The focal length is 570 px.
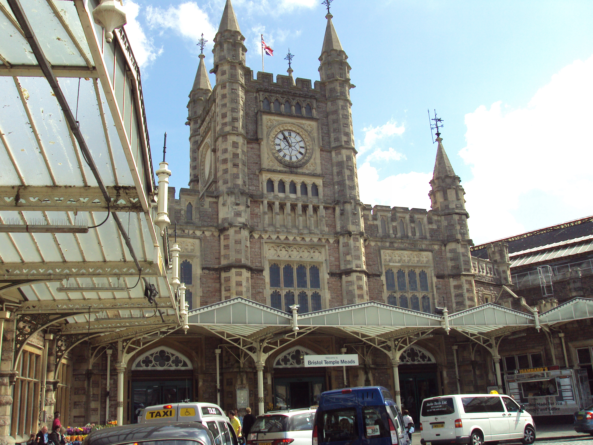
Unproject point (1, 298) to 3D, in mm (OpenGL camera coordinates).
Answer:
(-6781, -1756, -13148)

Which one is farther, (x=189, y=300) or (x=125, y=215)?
(x=189, y=300)

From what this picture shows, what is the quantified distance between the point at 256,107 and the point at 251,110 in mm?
347

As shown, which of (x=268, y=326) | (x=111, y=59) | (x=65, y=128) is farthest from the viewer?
(x=268, y=326)

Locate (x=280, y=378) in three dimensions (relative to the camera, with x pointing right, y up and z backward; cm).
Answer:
(-73, -721, -2648)

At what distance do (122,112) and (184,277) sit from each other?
65.2ft

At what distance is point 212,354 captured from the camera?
82.3 feet

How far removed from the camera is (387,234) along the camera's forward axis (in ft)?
99.5

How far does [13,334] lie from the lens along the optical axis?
13.9 metres

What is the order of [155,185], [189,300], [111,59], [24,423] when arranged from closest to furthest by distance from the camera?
[111,59] → [155,185] → [24,423] → [189,300]

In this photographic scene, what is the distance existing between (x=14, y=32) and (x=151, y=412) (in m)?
8.22

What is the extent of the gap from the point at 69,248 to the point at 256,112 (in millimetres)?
18632

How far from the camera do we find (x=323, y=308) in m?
27.7

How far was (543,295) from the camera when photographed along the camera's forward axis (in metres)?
36.8

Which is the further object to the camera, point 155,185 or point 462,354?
point 462,354

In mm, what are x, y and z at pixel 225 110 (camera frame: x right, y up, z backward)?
(-3586, 5633, -28688)

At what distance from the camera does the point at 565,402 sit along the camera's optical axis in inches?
930

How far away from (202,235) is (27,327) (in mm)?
11855

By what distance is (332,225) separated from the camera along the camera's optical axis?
29.1 meters

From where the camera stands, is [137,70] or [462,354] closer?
[137,70]

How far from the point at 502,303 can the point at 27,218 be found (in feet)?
92.0

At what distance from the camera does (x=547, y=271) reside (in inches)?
1614

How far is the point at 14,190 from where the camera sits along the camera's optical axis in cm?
923
